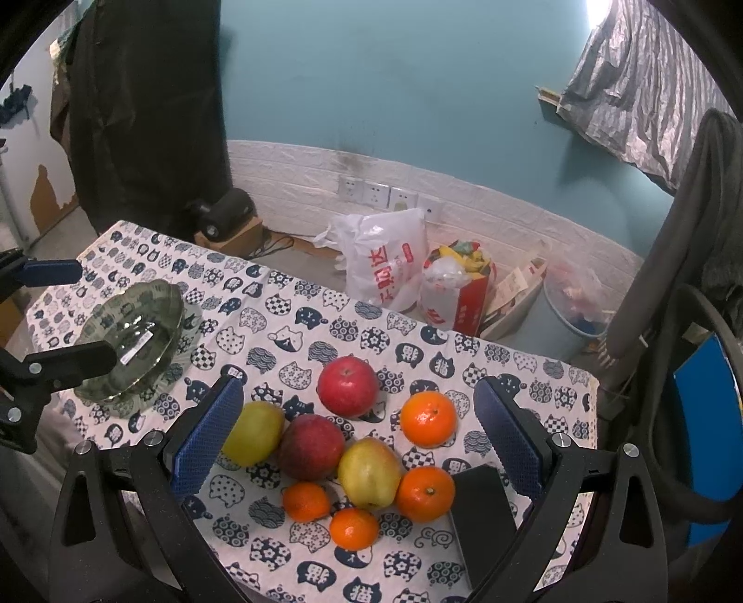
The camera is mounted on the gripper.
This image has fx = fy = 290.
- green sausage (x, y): not visible
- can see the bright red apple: yes
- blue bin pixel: (567, 325)
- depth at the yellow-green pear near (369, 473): 232 mm
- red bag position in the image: (460, 292)
